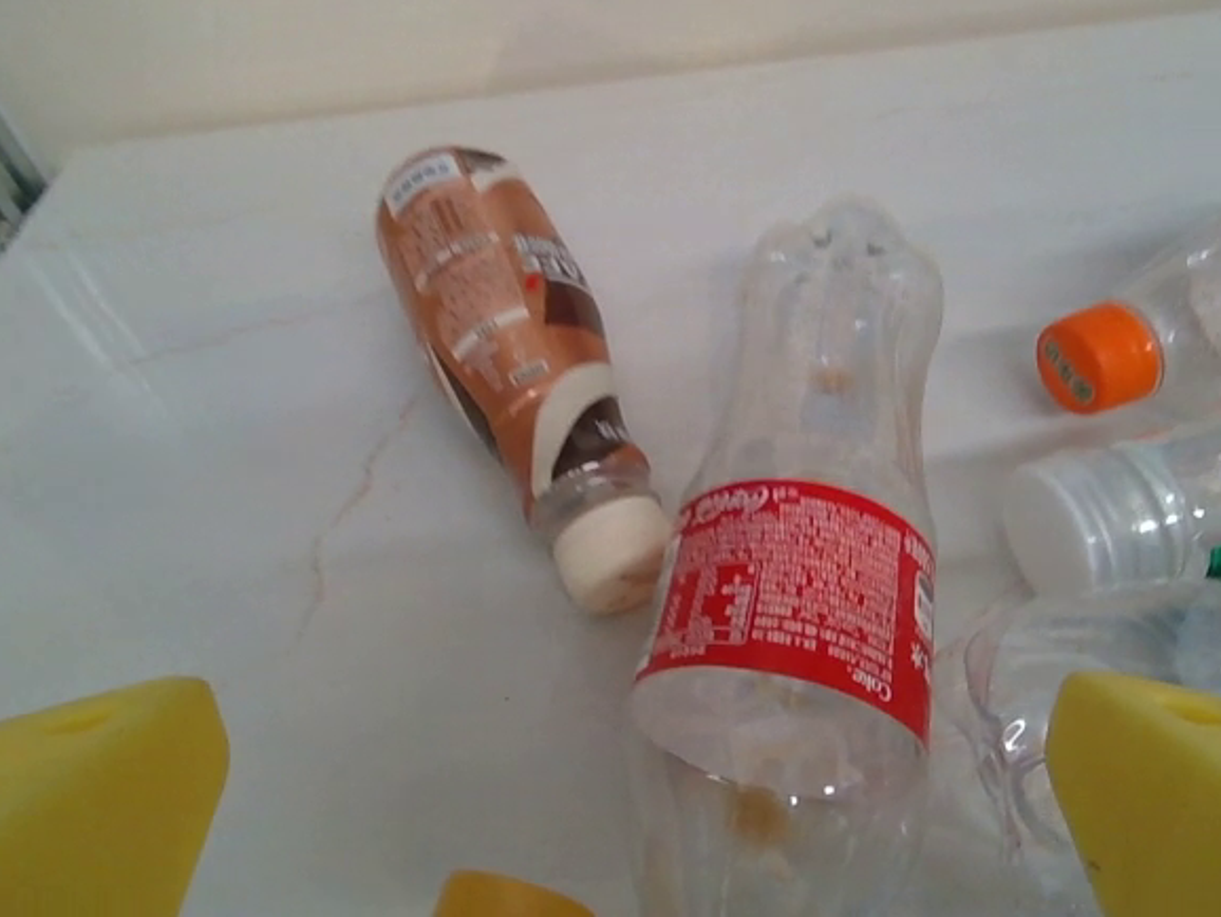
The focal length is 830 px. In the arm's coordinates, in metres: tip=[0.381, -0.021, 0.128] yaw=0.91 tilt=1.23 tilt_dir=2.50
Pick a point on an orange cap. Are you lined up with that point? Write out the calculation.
Orange cap: at (1099, 356)
Spot straight below the gripper: (663, 896)
Gap right in the picture ≈ 0.127 m
Gap up in the picture ≈ 0.132 m
Picture right, in the arm's axes = (cos(yaw), sin(yaw)) = (cos(0.91), sin(0.91)) = (0.614, 0.790)
Picture up, in the arm's axes = (-sin(yaw), cos(yaw)) = (-0.790, 0.614)
Move = gap right × picture right + gap up × picture up = 0.127 × (0.614, 0.790) + 0.132 × (-0.790, 0.614) = (-0.026, 0.181) m
Target = tip + move = (0.381, -0.021) + (-0.026, 0.181) = (0.355, 0.160) m
Length of the move = √((-0.026)² + 0.181²) = 0.183 m
Lined up (within 0.02 m)? 0.183 ≥ 0.02, so no
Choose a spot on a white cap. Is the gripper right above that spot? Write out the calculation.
White cap: at (1063, 522)
Spot straight below the gripper: (663, 896)
Gap right in the picture ≈ 0.096 m
Gap up in the picture ≈ 0.076 m
Picture right, in the arm's axes = (cos(yaw), sin(yaw)) = (cos(0.91), sin(0.91)) = (0.614, 0.790)
Picture up, in the arm's axes = (-sin(yaw), cos(yaw)) = (-0.790, 0.614)
Move = gap right × picture right + gap up × picture up = 0.096 × (0.614, 0.790) + 0.076 × (-0.790, 0.614) = (-0.001, 0.123) m
Target = tip + move = (0.381, -0.021) + (-0.001, 0.123) = (0.380, 0.102) m
Length of the move = √((-0.001)² + 0.123²) = 0.123 m
Lined up (within 0.02 m)? 0.123 ≥ 0.02, so no
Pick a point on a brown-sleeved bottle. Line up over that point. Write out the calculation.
Brown-sleeved bottle: at (503, 326)
Spot straight below the gripper: (663, 896)
Gap right in the picture ≈ -0.041 m
Gap up in the picture ≈ 0.144 m
Picture right, in the arm's axes = (cos(yaw), sin(yaw)) = (cos(0.91), sin(0.91)) = (0.614, 0.790)
Picture up, in the arm's axes = (-sin(yaw), cos(yaw)) = (-0.790, 0.614)
Move = gap right × picture right + gap up × picture up = -0.041 × (0.614, 0.790) + 0.144 × (-0.790, 0.614) = (-0.139, 0.056) m
Target = tip + move = (0.381, -0.021) + (-0.139, 0.056) = (0.242, 0.035) m
Length of the move = √((-0.139)² + 0.056²) = 0.150 m
Lined up to begin with (within 0.02 m)? 0.150 ≥ 0.02, so no
